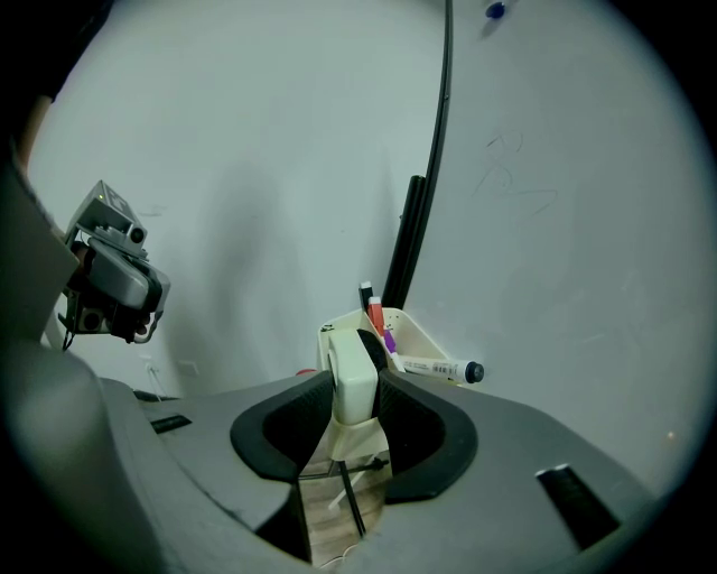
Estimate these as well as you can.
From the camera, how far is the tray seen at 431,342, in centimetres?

15.1 centimetres

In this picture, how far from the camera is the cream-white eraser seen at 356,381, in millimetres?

99 millimetres

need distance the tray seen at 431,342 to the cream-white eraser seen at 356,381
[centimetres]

8.8 centimetres

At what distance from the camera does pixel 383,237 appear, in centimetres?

67.4 centimetres

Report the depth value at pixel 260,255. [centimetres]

54.2 centimetres

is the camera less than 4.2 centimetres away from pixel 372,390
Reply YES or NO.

NO

